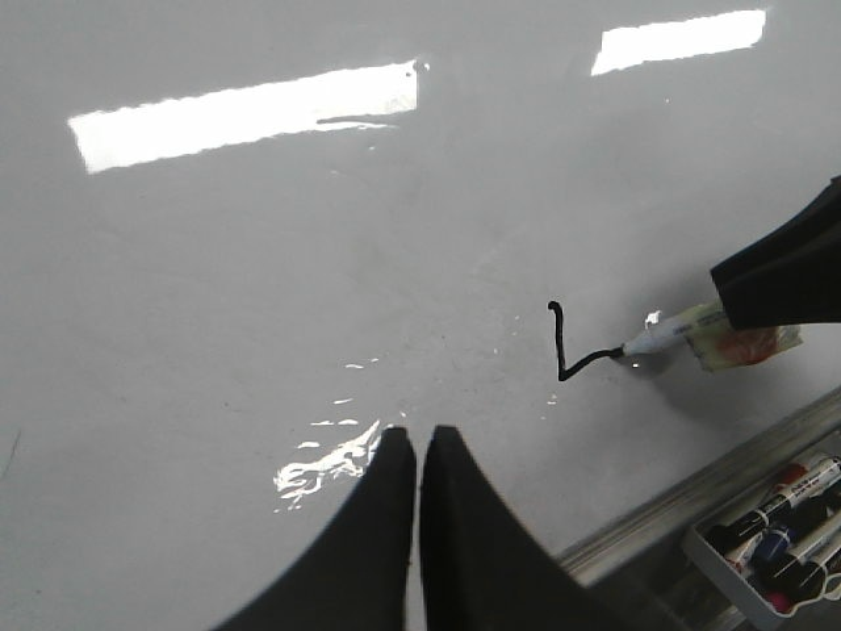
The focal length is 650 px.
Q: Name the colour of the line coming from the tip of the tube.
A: Black
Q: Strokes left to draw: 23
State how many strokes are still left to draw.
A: There are 23 strokes left to draw.
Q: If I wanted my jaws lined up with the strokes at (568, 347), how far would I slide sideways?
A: 0.075 meters right.
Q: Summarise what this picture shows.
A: A dark gripper holds a white-tipped tube against a glossy whiteboard with a short bent black line on it, while a tray of markers sits at the lower right.
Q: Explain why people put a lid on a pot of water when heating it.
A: A lid traps heat and steam, so the water boils sooner.
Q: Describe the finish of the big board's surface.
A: Glossy, with bright reflections
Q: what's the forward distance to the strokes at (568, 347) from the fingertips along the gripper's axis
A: 0.189 meters.
